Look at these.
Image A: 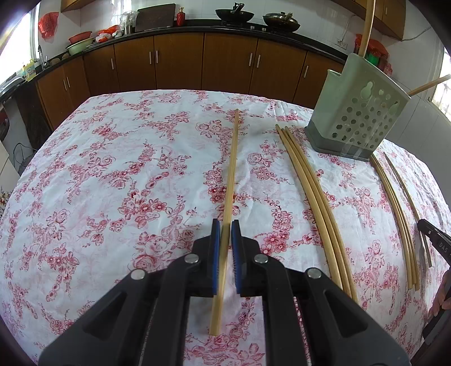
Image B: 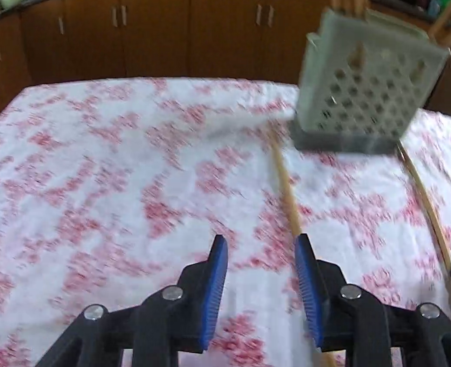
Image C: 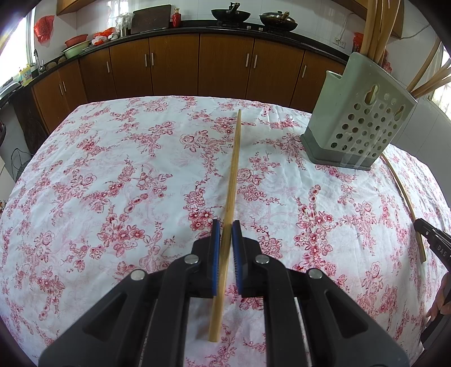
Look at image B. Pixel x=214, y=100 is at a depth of 31 centimeters.
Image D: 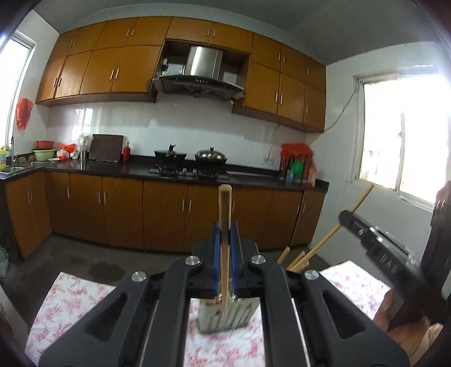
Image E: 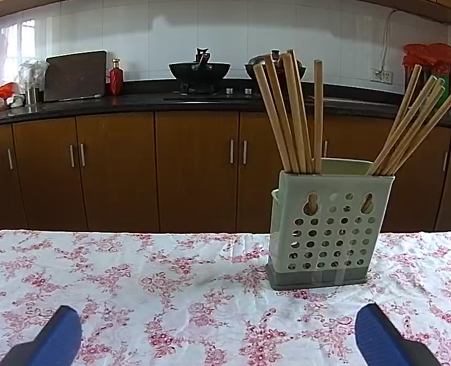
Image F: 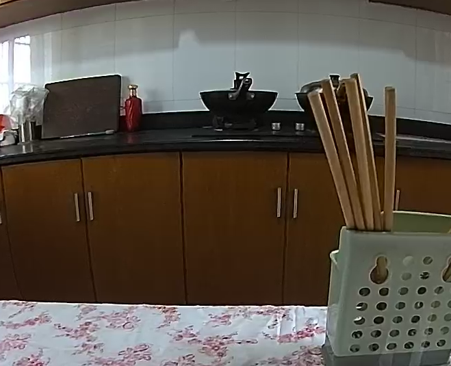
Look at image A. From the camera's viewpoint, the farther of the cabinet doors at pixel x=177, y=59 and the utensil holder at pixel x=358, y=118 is the cabinet doors.
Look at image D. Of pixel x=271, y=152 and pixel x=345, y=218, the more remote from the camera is pixel x=271, y=152.
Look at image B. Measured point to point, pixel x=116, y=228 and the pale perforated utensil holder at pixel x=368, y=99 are 24 centimeters apart.
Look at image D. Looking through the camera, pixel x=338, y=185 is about 158 centimeters away.
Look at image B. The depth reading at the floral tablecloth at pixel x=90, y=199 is 20 centimeters.
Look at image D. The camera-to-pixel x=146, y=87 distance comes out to 124 centimeters.
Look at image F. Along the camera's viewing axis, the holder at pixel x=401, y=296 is 32 centimeters out.
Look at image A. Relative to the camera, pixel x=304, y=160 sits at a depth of 18 centimeters.
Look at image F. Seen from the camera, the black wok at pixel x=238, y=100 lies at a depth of 155 centimeters.
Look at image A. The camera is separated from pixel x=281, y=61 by 96 centimeters.
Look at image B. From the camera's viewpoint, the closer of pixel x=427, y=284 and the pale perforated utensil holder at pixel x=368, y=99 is pixel x=427, y=284.
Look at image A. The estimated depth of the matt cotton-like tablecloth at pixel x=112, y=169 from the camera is 15 centimeters.
